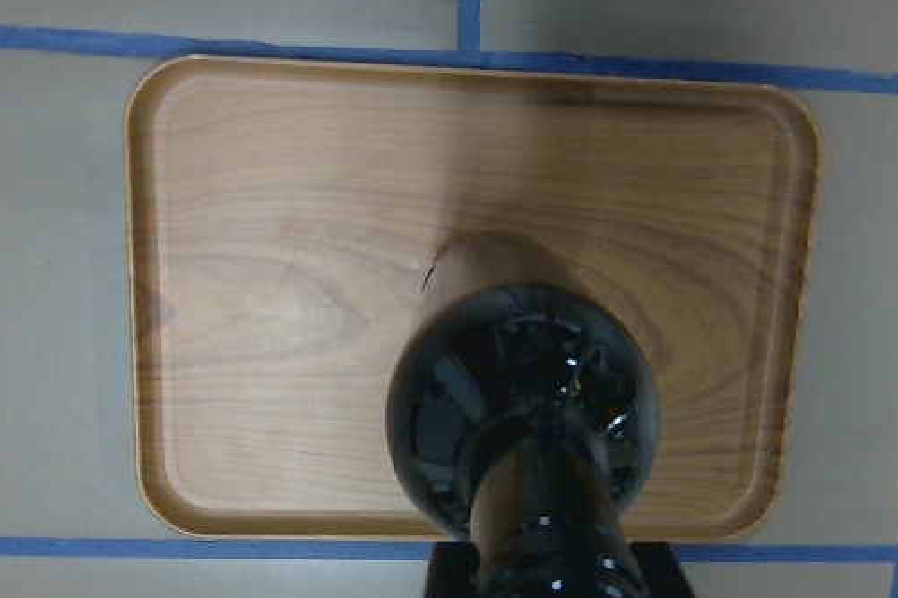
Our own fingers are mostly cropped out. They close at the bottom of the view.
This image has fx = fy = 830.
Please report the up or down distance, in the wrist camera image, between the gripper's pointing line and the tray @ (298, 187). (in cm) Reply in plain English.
According to the wrist camera, the tray sits relative to the claw's center line at 8 centimetres up.
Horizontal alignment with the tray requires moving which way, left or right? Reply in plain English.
The lateral correction needed for the tray is to the left.
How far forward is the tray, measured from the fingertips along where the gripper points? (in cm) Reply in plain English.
Measured along the approach axis, the fingertips are short of the tray by 22 centimetres.
